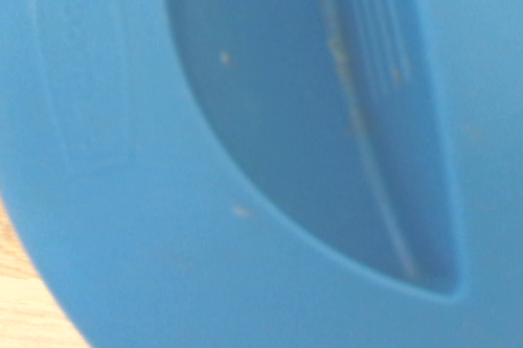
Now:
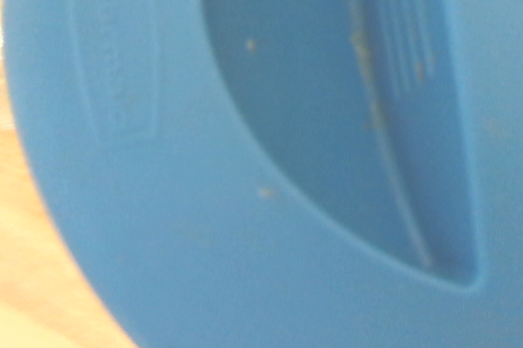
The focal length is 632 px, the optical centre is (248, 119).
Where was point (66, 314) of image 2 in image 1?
out of view
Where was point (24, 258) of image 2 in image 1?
out of view
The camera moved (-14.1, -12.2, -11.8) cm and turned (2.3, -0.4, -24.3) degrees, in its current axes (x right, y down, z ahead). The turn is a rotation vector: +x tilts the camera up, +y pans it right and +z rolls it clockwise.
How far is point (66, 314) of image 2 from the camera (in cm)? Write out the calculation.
Match in image 1: out of view, so can't triangulate
Depth ≈ 40.8 cm
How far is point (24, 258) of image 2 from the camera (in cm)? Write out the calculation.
Match in image 1: out of view, so can't triangulate
Depth ≈ 41.0 cm
